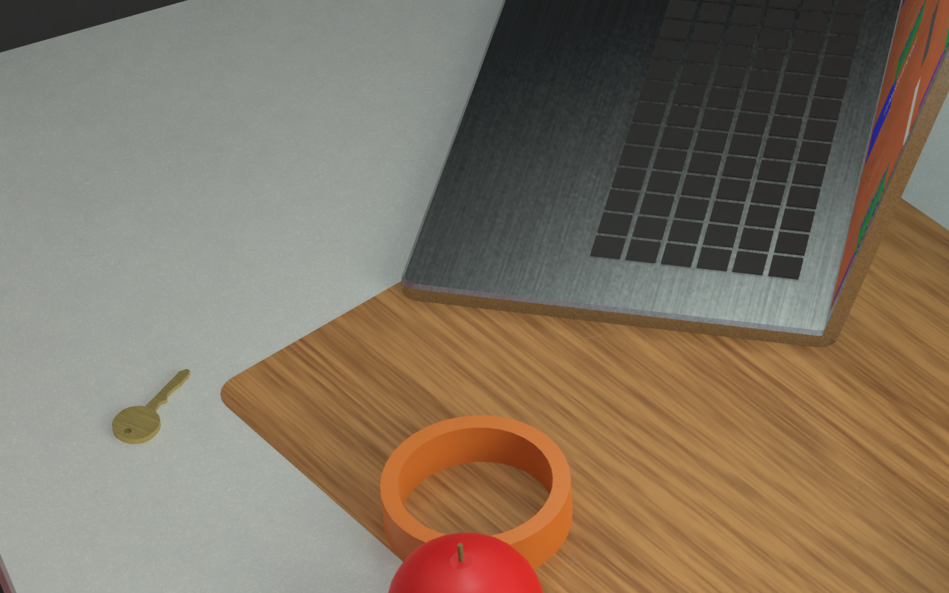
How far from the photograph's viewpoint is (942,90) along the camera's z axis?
1.678 m

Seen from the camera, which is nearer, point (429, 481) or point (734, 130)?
point (429, 481)

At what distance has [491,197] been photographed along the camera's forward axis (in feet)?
6.218

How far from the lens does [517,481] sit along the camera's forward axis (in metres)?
1.750

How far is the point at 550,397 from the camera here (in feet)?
5.885

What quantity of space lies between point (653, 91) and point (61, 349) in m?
0.364

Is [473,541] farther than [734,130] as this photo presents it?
No

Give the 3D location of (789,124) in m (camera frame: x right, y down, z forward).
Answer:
(0.173, -0.094, 1.926)

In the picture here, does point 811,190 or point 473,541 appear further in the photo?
point 811,190

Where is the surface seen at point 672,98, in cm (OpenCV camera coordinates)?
(11.0, -11.0, 195.0)

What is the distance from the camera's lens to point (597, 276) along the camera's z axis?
6.046 feet

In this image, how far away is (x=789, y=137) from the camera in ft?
6.296

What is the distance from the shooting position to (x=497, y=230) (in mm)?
1874

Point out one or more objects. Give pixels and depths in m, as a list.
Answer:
- key (145, 416): 1.795 m

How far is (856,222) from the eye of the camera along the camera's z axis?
1.818 m

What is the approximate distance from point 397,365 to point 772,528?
0.226 meters

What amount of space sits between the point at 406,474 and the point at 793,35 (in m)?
0.404

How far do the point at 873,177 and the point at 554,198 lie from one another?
183 millimetres
